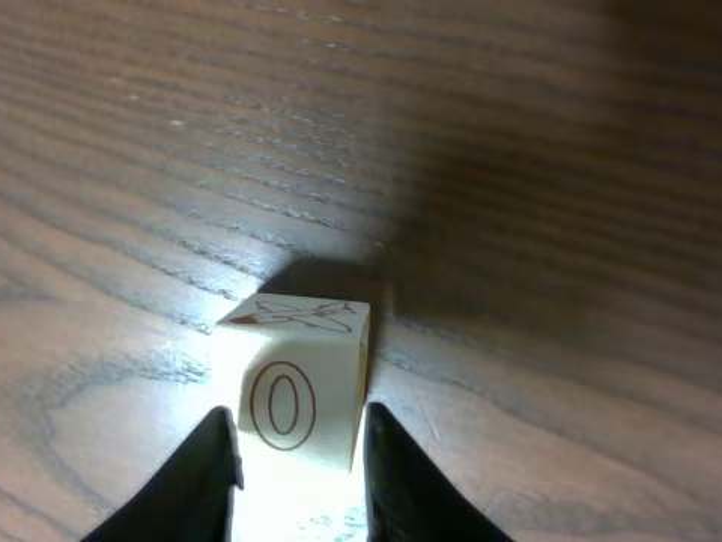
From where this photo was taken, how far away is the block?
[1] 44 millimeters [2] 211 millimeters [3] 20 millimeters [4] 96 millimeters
4

